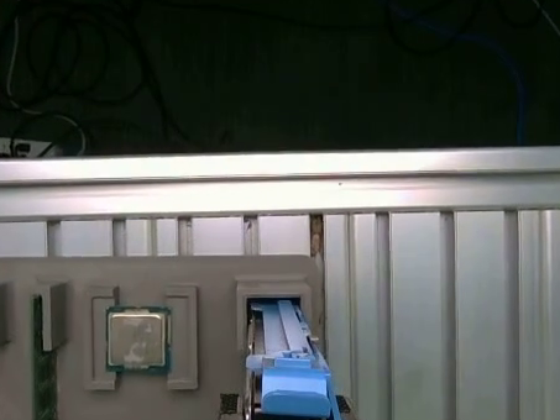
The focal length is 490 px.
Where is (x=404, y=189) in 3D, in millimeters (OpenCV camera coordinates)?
(76, -12, 303)

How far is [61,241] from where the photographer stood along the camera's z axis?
0.958 ft

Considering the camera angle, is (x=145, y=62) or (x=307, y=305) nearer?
(x=307, y=305)

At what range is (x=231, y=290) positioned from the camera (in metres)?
0.288

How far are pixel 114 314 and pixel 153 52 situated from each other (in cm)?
96.5

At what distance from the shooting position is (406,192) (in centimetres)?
30.3

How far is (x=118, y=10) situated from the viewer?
3.674 ft

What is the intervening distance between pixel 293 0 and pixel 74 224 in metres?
0.987

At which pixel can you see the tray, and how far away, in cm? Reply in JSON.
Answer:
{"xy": [199, 277], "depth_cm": 28.6}

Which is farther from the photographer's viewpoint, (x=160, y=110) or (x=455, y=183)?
(x=160, y=110)

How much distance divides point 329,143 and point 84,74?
585mm

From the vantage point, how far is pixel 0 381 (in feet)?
0.915

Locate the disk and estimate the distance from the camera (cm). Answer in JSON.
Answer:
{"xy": [296, 404], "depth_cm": 12.7}

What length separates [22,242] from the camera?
289 mm

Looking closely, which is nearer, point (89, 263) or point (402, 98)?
point (89, 263)

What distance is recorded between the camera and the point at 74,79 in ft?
3.655

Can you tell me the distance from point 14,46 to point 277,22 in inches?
24.15

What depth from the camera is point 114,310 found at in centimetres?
27.3

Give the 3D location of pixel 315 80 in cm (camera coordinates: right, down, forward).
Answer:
(8.1, -29.5, 113.5)
